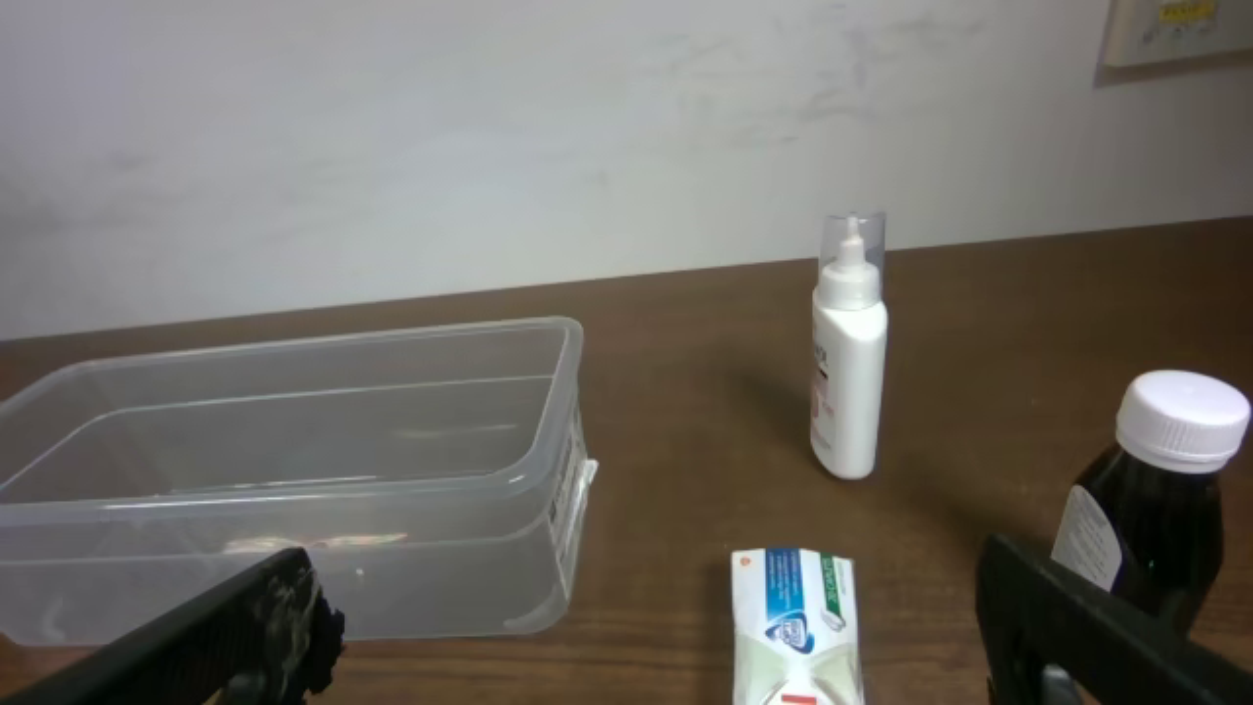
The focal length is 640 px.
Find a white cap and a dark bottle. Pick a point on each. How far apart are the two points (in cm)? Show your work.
White cap: pixel (1185, 410), depth ≈ 19.2 cm
Dark bottle: pixel (1142, 521), depth ≈ 21.0 cm
Difference across the image ≈ 3.9 cm
Depth difference = 21.0 − 19.2 = 1.8 cm
Total distance = √(difference across the image² + depth difference²) = √(3.9² + 1.8²) = 4.3 cm
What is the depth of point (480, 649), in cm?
28.3
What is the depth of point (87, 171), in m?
0.617
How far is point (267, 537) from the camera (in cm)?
25.7
